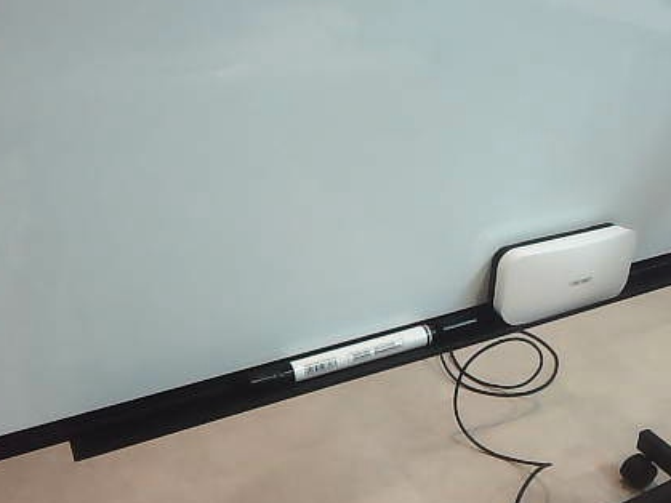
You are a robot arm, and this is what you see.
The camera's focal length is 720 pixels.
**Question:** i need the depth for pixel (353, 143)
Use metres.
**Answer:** 0.450 metres

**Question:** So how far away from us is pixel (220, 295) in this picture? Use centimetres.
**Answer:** 45.4 centimetres

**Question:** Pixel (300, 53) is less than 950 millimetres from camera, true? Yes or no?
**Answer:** Yes

